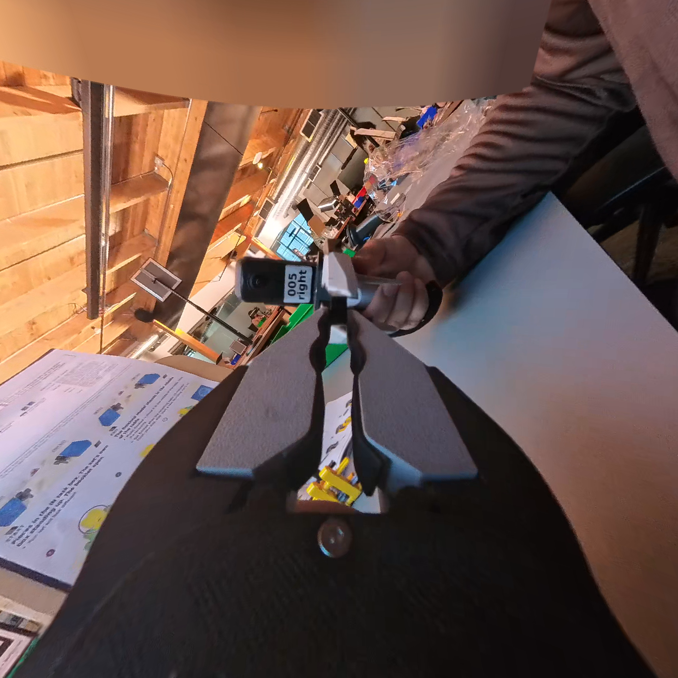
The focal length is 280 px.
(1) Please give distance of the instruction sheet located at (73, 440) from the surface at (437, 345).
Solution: The actual distance between the instruction sheet located at (73, 440) and the surface at (437, 345) is close to 49.9 cm.
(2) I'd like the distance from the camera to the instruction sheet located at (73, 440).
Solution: The distance between the lens and the instruction sheet located at (73, 440) is 39.6 cm.
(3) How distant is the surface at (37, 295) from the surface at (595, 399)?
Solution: The surface at (37, 295) lies at a distance from the surface at (595, 399) of about 556.4 cm.
